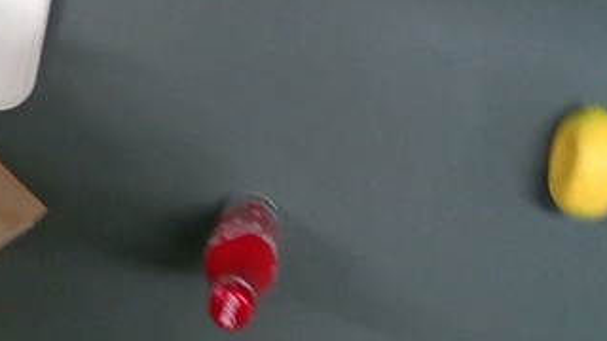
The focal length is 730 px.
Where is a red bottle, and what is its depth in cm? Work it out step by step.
Pixel: (243, 247)
Endpoints: (205, 263), (277, 263)
Size in pixels = 277 - 205 = 72 px
True size ≈ 5.0 cm
Distance = focal length * true size / size in pixels = 730 * 5.0 / 72 = 50.7 cm
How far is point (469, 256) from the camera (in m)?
0.62
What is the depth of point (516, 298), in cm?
62.0
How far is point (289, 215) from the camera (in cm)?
63.1
